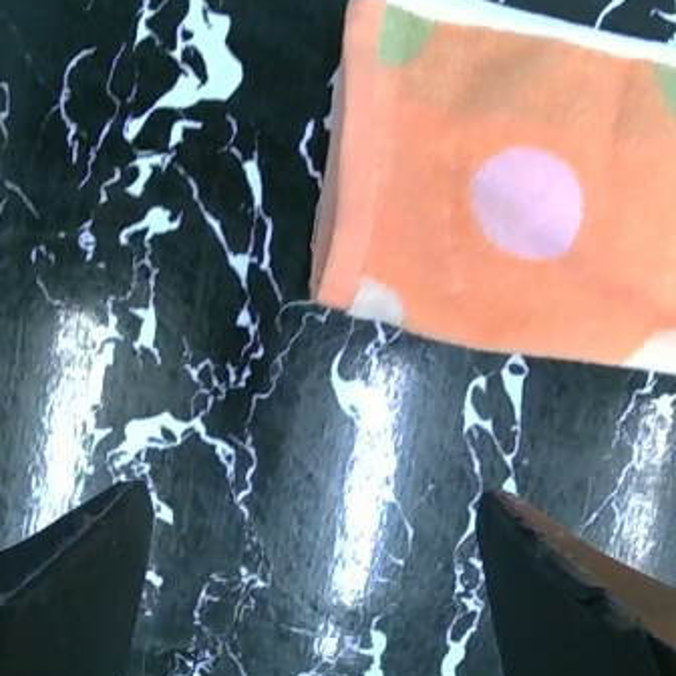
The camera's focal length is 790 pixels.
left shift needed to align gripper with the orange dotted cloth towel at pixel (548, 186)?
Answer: No.
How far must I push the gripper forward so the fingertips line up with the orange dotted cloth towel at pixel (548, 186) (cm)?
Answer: 17.6 cm.
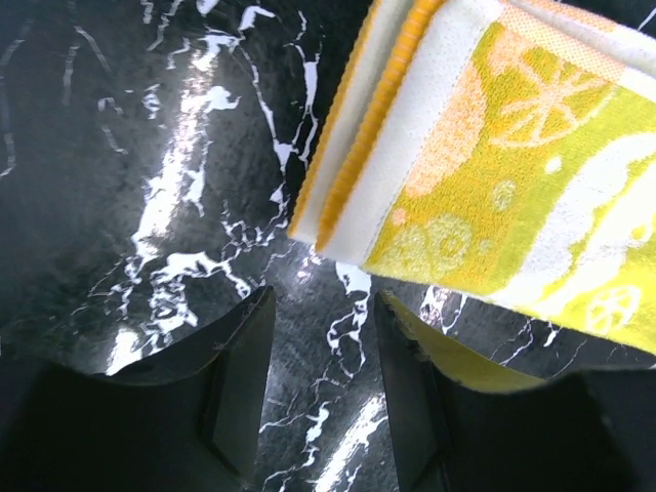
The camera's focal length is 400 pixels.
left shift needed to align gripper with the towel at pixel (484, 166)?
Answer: No.
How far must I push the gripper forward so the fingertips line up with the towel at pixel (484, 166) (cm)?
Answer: 5.2 cm.
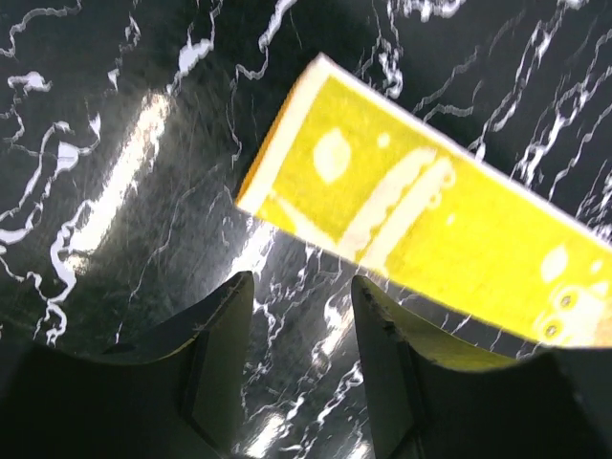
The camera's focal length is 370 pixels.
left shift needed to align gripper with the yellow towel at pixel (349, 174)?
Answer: No.
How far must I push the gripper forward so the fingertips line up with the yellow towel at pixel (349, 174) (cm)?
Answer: 14.1 cm.
